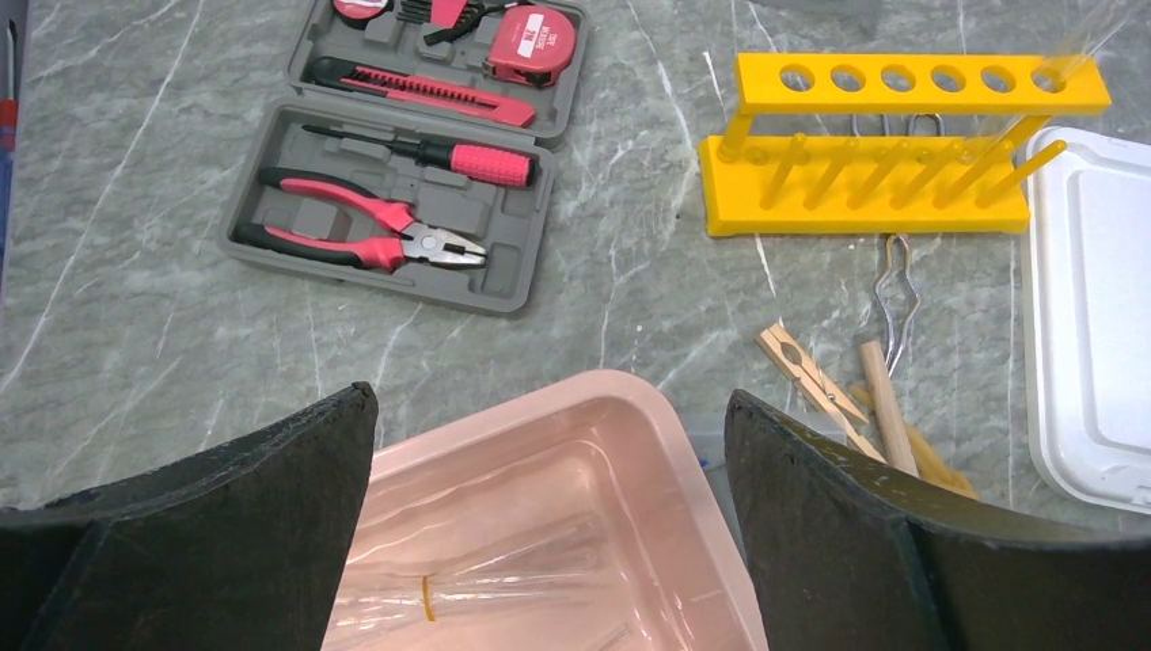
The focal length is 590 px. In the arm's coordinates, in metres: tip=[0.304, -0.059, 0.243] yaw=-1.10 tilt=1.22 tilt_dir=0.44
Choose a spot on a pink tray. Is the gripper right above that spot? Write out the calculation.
Pink tray: pixel (573, 453)
Spot straight below the gripper: (533, 476)
Gap right in the picture ≈ 0.023 m
Gap up in the picture ≈ 0.013 m
Picture right, in the arm's axes = (cos(yaw), sin(yaw)) = (cos(-1.10), sin(-1.10)) = (0.454, -0.891)
Picture up, in the arm's axes = (-sin(yaw), cos(yaw)) = (0.891, 0.454)
Move = gap right × picture right + gap up × picture up = 0.023 × (0.454, -0.891) + 0.013 × (0.891, 0.454) = (0.022, -0.015) m
Target = tip + move = (0.304, -0.059) + (0.022, -0.015) = (0.326, -0.074) m
Length of the move = √(0.022² + (-0.015)²) = 0.027 m
Lined up (within 0.02 m)? 0.027 ≥ 0.02, so no
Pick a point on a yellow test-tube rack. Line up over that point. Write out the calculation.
Yellow test-tube rack: pixel (925, 175)
Spot straight below the gripper: (533, 476)
Gap right in the picture ≈ 0.261 m
Gap up in the picture ≈ 0.199 m
Picture right, in the arm's axes = (cos(yaw), sin(yaw)) = (cos(-1.10), sin(-1.10)) = (0.454, -0.891)
Picture up, in the arm's axes = (-sin(yaw), cos(yaw)) = (0.891, 0.454)
Move = gap right × picture right + gap up × picture up = 0.261 × (0.454, -0.891) + 0.199 × (0.891, 0.454) = (0.296, -0.142) m
Target = tip + move = (0.304, -0.059) + (0.296, -0.142) = (0.600, -0.201) m
Length of the move = √(0.296² + (-0.142)²) = 0.328 m
Already lined up (within 0.02 m)? 0.328 ≥ 0.02, so no
